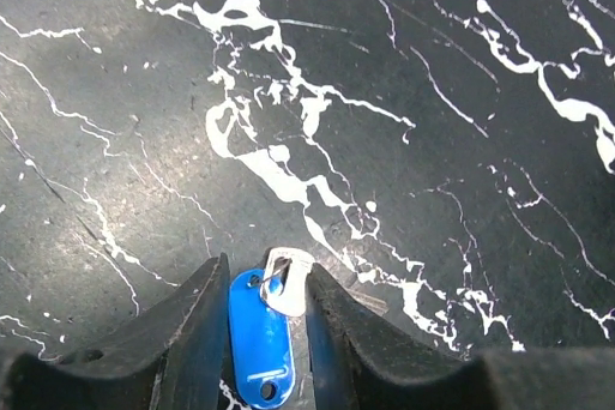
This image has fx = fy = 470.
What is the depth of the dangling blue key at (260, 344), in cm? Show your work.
Actual size ≈ 4.8 cm
Opposite edges: (251, 270), (269, 409)
Size in the image = √((269 - 251)² + (409 - 270)²) = 140 px
Distance = focal length × actual size / size in the image = 470 × 4.8 / 140 = 16.1 cm
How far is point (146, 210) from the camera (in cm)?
16.5
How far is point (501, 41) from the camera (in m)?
0.228
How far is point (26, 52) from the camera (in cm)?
16.2
